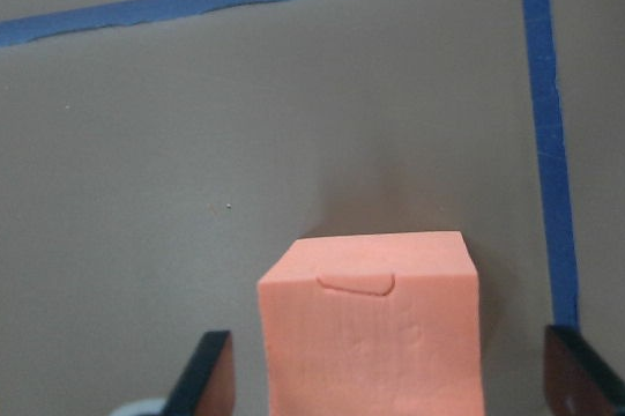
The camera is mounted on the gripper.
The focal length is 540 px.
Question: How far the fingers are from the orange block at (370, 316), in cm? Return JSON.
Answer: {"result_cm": 2.7}

